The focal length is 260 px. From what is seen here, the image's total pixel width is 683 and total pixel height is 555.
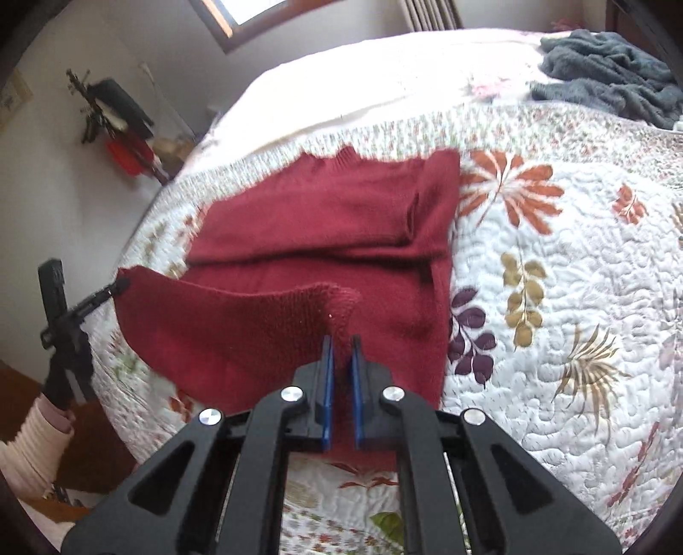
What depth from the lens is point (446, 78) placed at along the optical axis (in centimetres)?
46.1

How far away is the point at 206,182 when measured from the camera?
623mm

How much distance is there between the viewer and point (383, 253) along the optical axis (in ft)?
0.920

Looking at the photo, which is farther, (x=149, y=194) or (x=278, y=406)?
(x=149, y=194)

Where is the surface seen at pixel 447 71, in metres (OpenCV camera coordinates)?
(0.276, -0.551, 0.484)

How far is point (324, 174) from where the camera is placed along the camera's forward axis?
0.421 meters

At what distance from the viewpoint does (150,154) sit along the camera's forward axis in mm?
1539

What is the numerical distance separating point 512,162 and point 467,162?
6.6 cm

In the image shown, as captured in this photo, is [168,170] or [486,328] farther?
[168,170]

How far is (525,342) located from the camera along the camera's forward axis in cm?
18.4

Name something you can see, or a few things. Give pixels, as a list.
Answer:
- pale sleeve (34,444)

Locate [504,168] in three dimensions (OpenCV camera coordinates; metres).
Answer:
(0.204, -0.141, 0.263)

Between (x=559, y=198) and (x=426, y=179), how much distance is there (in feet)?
0.586

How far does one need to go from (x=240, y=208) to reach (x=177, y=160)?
2123 mm

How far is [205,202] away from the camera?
0.561 m

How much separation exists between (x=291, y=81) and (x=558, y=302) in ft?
3.796

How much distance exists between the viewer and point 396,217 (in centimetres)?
29.9
